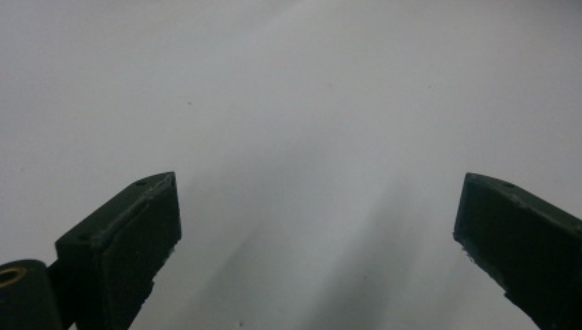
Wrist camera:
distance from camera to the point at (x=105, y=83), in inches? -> The point at (x=105, y=83) sits about 7.0 inches away.
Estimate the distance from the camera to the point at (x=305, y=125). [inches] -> Maybe 6.5 inches.
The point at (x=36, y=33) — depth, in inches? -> Close to 7.9 inches.
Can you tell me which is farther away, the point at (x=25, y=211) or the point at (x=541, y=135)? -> The point at (x=541, y=135), I'd say.
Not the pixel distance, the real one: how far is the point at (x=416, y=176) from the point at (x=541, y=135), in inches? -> Close to 3.3 inches.
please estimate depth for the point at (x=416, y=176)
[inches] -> It's about 5.9 inches away.
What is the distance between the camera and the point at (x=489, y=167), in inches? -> That's 6.1 inches.
